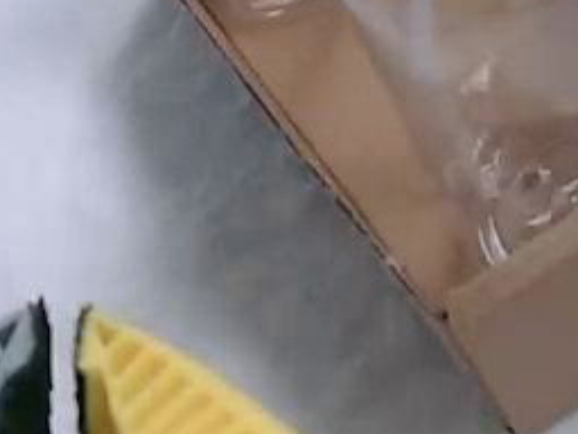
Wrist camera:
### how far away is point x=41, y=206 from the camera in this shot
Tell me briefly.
Close to 21.2 cm.

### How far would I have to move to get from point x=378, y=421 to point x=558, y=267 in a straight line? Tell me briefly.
They're about 5.9 cm apart.

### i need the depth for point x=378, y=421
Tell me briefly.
I'd estimate 17.5 cm.

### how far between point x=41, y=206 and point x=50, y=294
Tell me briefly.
Approximately 2.1 cm.

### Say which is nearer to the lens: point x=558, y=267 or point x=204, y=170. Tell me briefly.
Point x=558, y=267 sits closer.

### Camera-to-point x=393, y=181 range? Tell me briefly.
Roughly 19.0 cm from the viewpoint.

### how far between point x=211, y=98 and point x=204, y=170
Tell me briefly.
Estimated: 1.6 cm.

